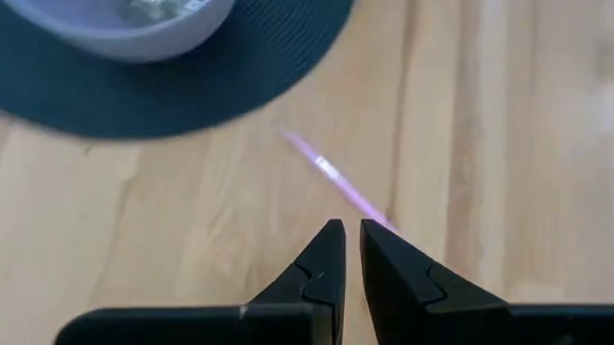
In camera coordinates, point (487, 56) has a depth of 27.9 centimetres.
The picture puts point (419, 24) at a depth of 28.1 centimetres.
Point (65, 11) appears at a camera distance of 20.7 centimetres.
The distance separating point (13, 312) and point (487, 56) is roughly 38.4 centimetres.
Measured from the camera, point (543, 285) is 23.9 centimetres away.
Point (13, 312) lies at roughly 21.4 centimetres from the camera.
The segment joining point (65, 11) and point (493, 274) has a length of 32.6 centimetres.
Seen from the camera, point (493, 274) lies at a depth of 23.9 centimetres.
